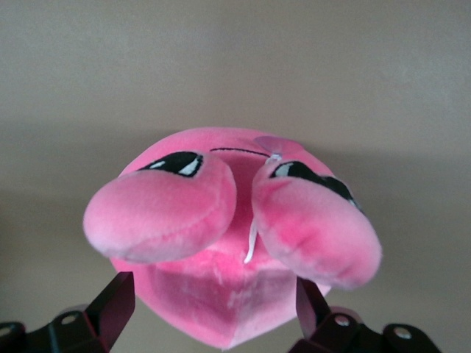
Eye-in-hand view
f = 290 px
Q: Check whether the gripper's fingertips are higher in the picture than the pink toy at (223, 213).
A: No.
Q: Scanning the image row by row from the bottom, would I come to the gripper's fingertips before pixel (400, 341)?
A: No.
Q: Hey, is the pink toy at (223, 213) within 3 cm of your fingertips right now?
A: No.
